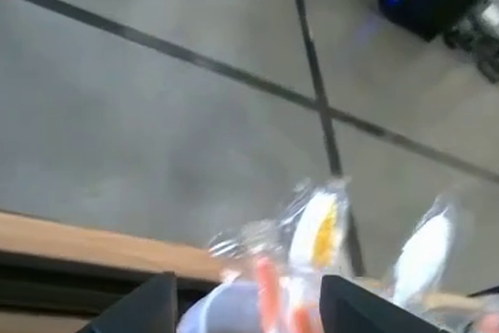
* **lateral correction for the orange toothbrush @ (274, 316) (cm; positive means left):** -1
* **approach-axis distance from the jaw tips to the orange toothbrush @ (274, 316) (cm):** 2
